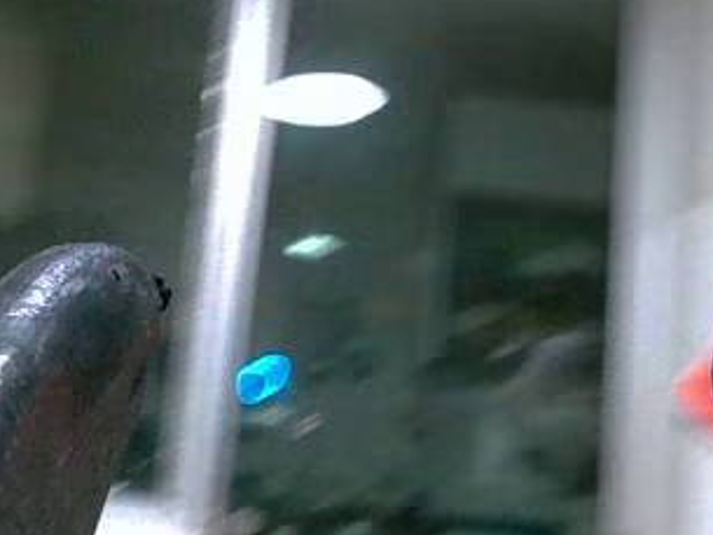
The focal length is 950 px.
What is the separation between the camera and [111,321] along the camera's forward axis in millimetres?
87

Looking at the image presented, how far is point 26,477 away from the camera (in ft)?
0.233

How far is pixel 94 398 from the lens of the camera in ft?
0.271

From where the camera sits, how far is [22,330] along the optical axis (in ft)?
0.251

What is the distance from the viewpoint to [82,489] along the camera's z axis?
8.1 centimetres

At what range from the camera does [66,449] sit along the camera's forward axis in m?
0.077

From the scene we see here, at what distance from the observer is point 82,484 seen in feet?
0.265
